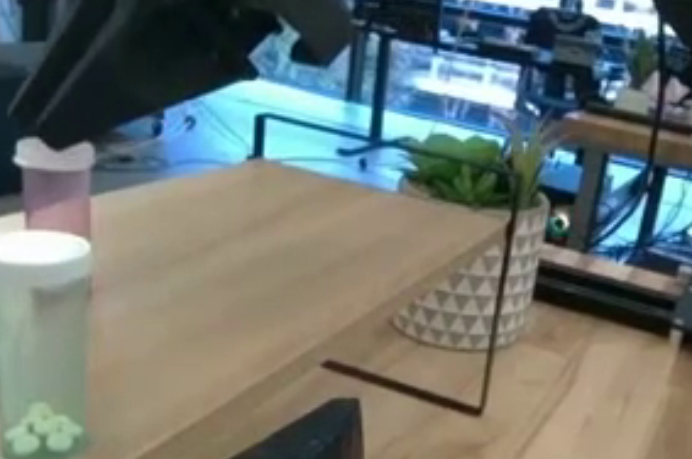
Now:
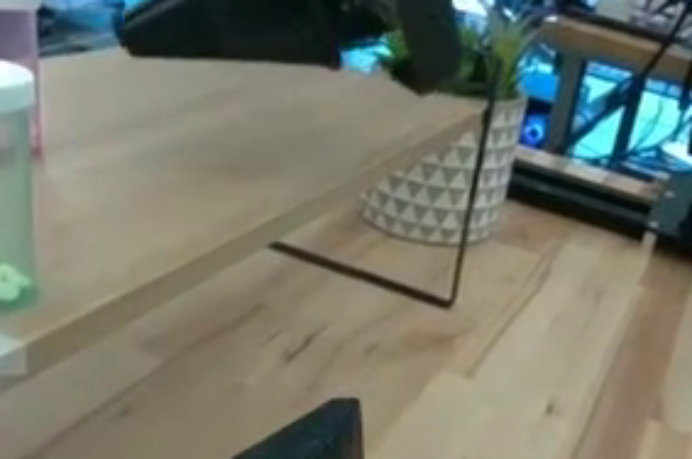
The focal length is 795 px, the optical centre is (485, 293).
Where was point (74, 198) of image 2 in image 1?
[121, 340]
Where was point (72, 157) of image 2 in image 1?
[120, 295]
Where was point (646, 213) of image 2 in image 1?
[671, 310]
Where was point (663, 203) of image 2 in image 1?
[688, 299]
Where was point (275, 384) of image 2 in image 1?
out of view
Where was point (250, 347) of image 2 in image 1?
out of view
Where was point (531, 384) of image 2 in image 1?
out of view
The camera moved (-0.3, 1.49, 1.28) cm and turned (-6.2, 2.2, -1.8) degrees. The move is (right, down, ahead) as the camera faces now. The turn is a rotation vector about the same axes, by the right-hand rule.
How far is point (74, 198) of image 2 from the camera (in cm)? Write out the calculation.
In image 1: (121, 340)
Lens distortion: small
Corrected for the turn = (121, 340) rotated by (6.2, -2.2, 1.8) degrees = (83, 242)
Shift in y = 242 - 198 = 44 px
Pixels from centre = 242 - 293 = -51 px
Depth = (focal length * move down - pixels from centre * move ahead) / shift = (795 * 1.49 - (-51) * 1.28) / 44 = (1184.55 - (-65.28)) / 44 = 1249.83 / 44 = 28.4 cm
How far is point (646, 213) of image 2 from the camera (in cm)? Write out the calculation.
In image 1: (671, 310)
Lens distortion: small
Corrected for the turn = (671, 310) rotated by (6.2, -2.2, 1.8) degrees = (640, 229)
Shift in y = 229 - 213 = 16 px
Pixels from centre = 229 - 293 = -64 px
Depth = (focal length * move down - pixels from centre * move ahead) / shift = (795 * 1.49 - (-64) * 1.28) / 16 = (1184.55 - (-81.92)) / 16 = 1266.47 / 16 = 79.2 cm
